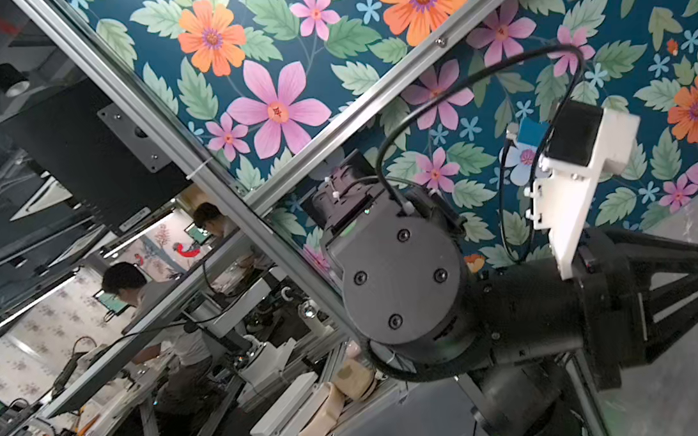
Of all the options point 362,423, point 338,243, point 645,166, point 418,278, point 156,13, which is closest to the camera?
point 418,278

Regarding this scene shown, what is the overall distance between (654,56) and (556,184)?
493mm

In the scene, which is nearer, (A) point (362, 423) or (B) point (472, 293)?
(B) point (472, 293)

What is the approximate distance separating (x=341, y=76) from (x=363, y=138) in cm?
8.6

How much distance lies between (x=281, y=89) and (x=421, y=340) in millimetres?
540

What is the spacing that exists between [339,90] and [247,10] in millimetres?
149

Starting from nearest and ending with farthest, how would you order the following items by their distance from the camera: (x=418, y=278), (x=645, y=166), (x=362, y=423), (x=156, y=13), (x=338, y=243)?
(x=418, y=278), (x=338, y=243), (x=645, y=166), (x=156, y=13), (x=362, y=423)

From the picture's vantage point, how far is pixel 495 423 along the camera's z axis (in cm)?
36.3

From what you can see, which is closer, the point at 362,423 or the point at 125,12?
the point at 125,12

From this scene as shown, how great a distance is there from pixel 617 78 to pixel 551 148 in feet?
1.569

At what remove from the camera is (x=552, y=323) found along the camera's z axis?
0.722ft

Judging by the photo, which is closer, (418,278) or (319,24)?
(418,278)

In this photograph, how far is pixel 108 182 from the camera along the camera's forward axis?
0.819 meters

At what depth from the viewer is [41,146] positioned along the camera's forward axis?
786 mm

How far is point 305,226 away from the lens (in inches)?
28.58

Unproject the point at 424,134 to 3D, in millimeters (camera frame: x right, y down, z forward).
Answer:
(120, -119, 650)

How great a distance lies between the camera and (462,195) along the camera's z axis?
670 millimetres

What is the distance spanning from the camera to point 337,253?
0.733 ft

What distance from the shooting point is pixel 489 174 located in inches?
25.56

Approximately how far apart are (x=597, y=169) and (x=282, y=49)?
0.536 metres

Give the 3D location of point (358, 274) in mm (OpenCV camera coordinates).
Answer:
(7, 26, 217)

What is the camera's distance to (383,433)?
70.2 cm

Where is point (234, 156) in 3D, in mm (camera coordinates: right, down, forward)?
(-162, -86, 723)
